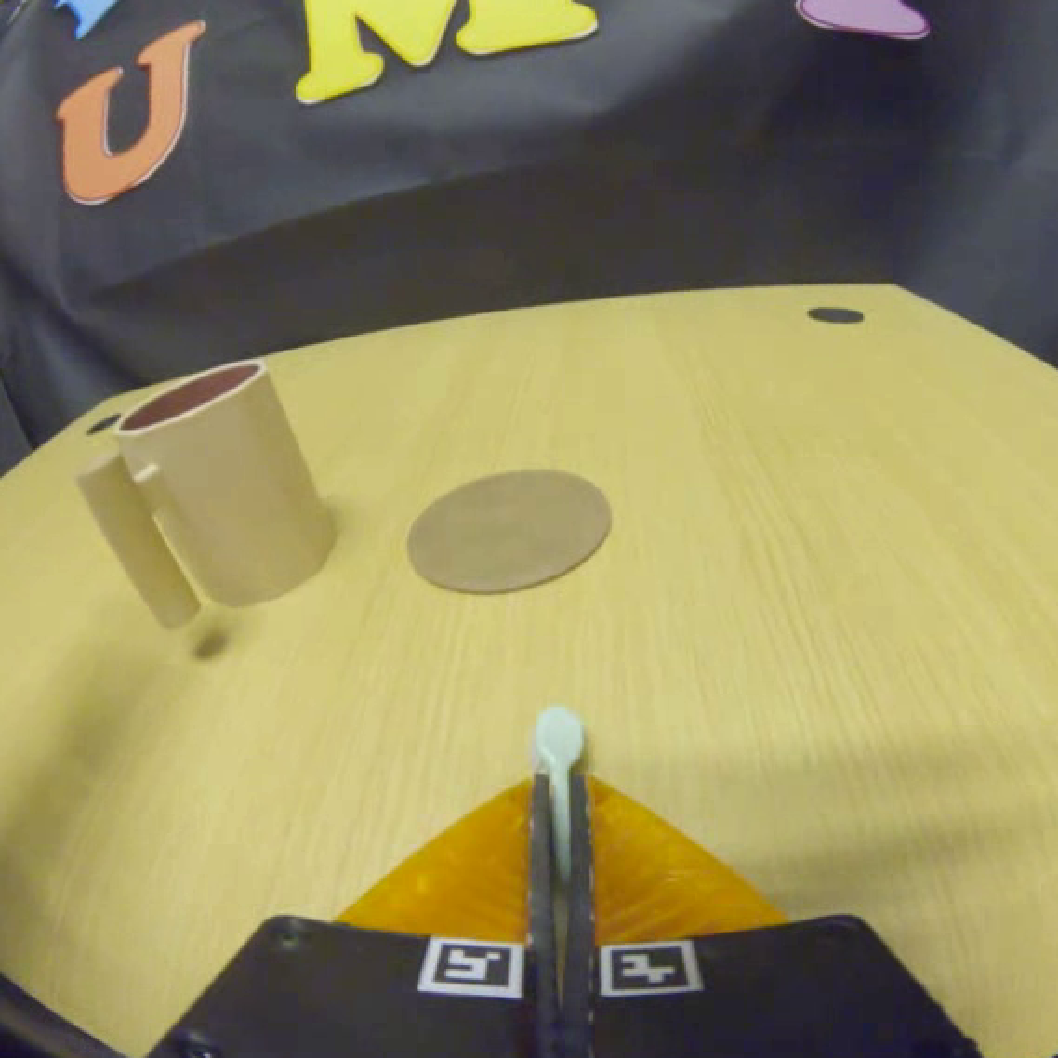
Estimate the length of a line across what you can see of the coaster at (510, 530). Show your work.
True size ≈ 9.4 cm
Edge pixels: (408, 553), (610, 510)
Size in pixels = √((610 - 408)² + (553 - 510)²) = 207 px
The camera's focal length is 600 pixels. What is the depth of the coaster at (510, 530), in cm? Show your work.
Distance = focal length × true size / size in pixels = 600 × 9.4 / 207 = 27.2 cm
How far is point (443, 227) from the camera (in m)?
0.582
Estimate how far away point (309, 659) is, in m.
0.210
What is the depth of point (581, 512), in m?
0.270
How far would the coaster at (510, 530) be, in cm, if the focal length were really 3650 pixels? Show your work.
Distance = focal length × true size / size in pixels = 3650 × 9.4 / 207 = 165.7 cm
